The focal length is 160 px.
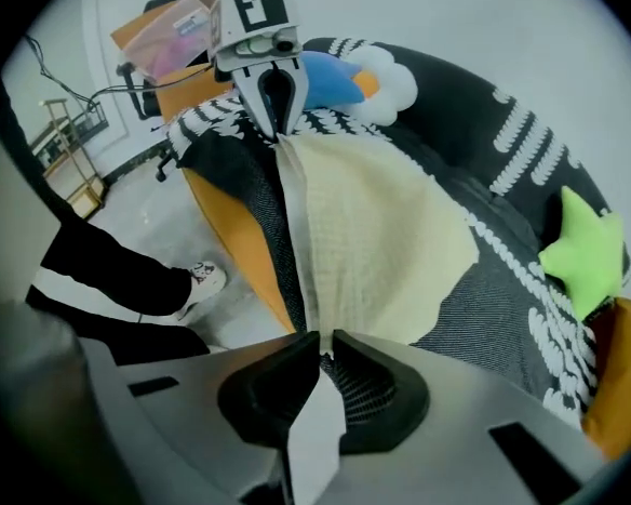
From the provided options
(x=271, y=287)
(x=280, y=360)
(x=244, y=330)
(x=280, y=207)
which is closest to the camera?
(x=280, y=360)

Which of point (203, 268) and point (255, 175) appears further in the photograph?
point (203, 268)

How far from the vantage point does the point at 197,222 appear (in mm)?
619

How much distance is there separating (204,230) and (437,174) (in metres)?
0.791

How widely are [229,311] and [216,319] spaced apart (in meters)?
0.052

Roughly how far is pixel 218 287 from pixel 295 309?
0.459 meters

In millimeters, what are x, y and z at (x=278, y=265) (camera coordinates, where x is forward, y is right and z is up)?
(133, -31, -11)

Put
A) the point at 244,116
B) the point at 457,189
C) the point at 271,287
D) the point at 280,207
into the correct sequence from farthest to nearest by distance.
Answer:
the point at 244,116 → the point at 457,189 → the point at 271,287 → the point at 280,207

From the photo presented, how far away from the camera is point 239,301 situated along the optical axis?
0.486 meters

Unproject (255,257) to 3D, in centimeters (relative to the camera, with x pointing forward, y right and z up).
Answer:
(19.6, -7.4, -0.7)

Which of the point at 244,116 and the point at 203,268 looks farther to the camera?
the point at 203,268

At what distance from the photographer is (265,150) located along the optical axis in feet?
0.727

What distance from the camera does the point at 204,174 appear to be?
0.690ft

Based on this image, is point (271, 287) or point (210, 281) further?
point (210, 281)

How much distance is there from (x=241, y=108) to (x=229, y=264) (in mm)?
480

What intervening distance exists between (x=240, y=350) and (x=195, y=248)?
0.663m

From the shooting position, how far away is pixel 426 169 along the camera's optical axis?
293mm

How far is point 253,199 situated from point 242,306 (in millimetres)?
425

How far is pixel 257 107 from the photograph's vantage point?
0.152 m

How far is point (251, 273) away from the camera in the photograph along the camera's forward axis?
0.658ft

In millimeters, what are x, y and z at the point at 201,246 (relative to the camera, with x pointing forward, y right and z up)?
(572, -444, 25)

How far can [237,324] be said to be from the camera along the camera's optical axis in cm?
45.6

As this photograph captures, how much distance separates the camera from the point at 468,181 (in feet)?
0.966
